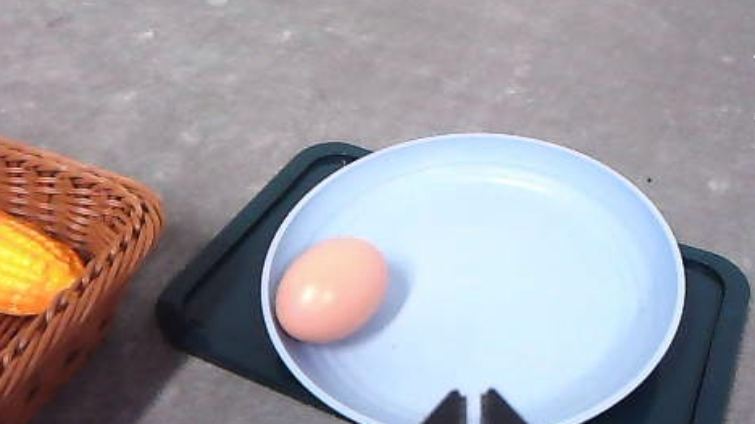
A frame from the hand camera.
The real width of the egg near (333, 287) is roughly 56mm.
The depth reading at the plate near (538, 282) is 371mm.
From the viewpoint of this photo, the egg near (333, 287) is 321mm away.
